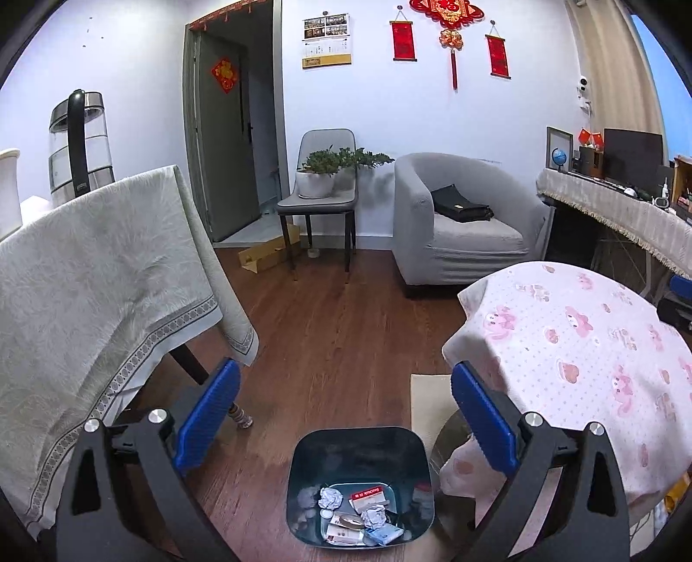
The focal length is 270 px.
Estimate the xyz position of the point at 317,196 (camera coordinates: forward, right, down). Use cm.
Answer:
(136.9, -14.1, -48.3)

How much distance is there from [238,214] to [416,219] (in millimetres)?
1998

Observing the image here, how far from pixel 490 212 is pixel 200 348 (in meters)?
1.554

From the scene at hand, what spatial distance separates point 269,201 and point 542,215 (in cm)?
296.4

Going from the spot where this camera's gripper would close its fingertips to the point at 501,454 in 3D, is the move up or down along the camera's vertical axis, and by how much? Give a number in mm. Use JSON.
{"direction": "down", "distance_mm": 18}

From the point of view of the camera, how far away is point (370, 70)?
1.228 metres

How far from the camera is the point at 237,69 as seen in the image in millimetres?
1803

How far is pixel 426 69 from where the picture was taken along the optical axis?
3.807 ft

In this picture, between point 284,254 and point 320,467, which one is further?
point 284,254

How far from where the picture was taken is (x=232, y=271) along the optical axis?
165.0cm

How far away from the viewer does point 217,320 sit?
1.438ft

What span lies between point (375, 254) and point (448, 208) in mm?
636

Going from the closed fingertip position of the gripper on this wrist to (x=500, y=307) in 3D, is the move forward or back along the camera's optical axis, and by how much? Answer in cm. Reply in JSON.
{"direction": "forward", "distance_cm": 17.9}

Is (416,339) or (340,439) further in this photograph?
(416,339)

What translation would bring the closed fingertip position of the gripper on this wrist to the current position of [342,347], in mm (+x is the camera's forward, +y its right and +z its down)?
(871, -6, 200)

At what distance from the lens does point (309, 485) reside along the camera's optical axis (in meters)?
0.461

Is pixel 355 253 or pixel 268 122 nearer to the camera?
pixel 355 253

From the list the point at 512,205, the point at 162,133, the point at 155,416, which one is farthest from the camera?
the point at 162,133

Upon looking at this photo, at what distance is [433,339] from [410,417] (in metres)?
0.383

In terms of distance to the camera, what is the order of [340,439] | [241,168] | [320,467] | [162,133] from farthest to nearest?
[241,168]
[162,133]
[320,467]
[340,439]

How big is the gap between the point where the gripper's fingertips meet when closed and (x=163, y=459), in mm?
97

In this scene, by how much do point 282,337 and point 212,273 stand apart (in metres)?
0.668

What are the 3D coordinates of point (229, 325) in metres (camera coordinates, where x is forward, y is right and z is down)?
(0.497, -0.230, 0.079)

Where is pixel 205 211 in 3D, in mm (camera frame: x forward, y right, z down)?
(2005, -1189, -647)

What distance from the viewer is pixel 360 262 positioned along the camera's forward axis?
165.4 cm

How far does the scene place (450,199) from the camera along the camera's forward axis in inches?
51.49

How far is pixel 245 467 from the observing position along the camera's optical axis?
22.65 inches
